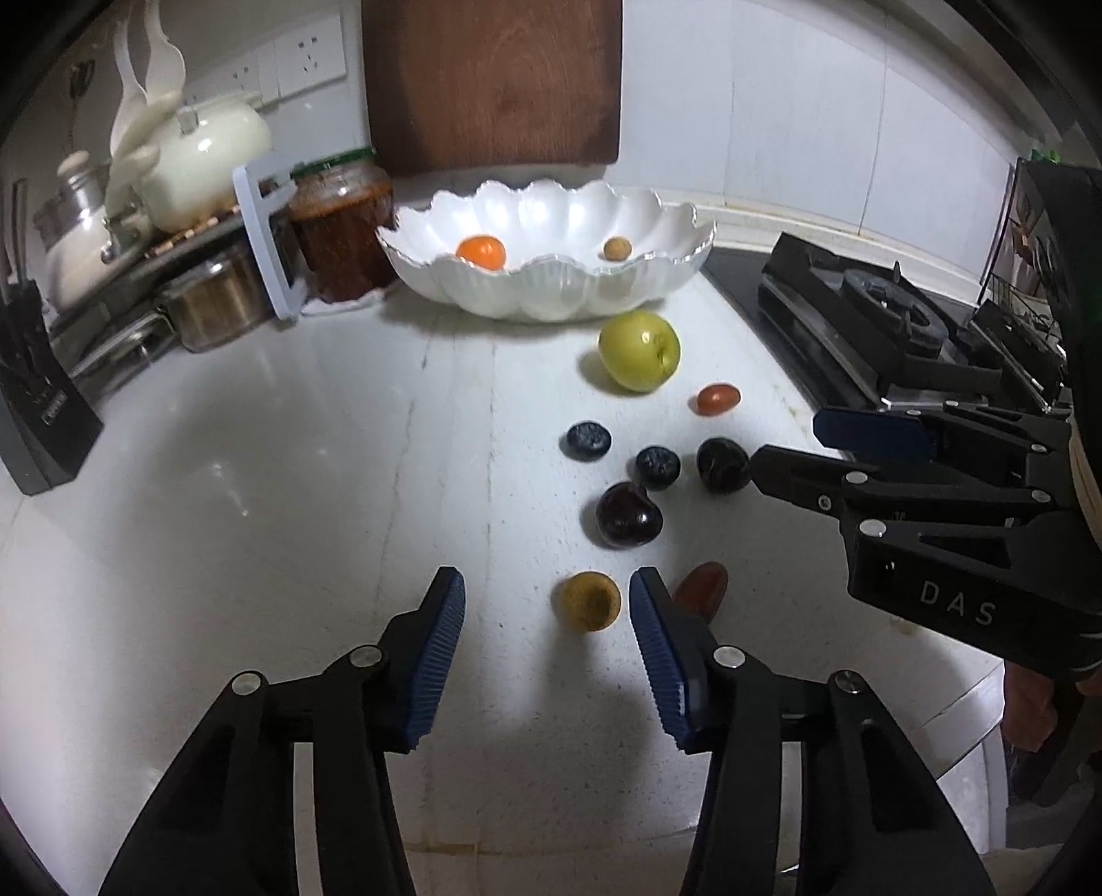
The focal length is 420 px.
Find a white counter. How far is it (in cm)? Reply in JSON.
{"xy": [275, 517], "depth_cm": 19.3}
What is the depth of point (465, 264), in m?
0.23
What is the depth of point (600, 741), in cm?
12.7
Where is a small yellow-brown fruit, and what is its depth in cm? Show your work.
Position in the image: (591, 602)
Endpoints: (573, 574), (604, 629)
Span in pixels = sqrt((604 - 573)^2 + (629 - 574)^2) = 63 px
Real span: about 2.4 cm
Distance = focal length * real span / span in pixels = 420 * 2.4 / 63 = 16.0 cm
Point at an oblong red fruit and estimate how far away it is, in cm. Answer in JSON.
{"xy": [702, 585], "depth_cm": 15.2}
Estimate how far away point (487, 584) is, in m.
0.17
